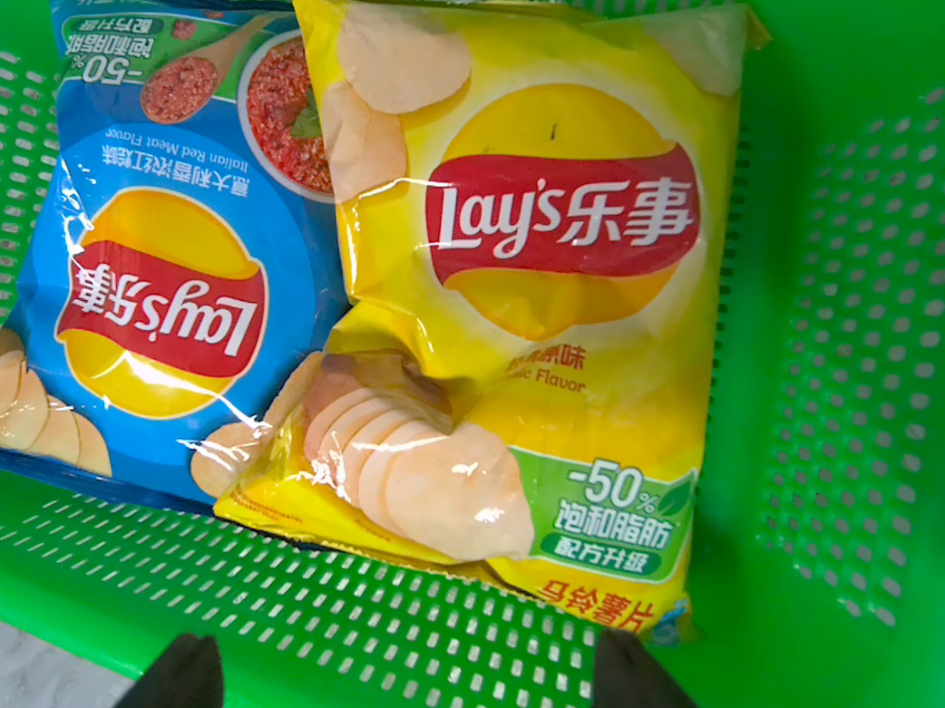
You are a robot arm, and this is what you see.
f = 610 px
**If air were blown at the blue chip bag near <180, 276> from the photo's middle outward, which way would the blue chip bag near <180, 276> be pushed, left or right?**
Left.

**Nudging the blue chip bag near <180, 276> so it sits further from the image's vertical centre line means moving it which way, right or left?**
Left.

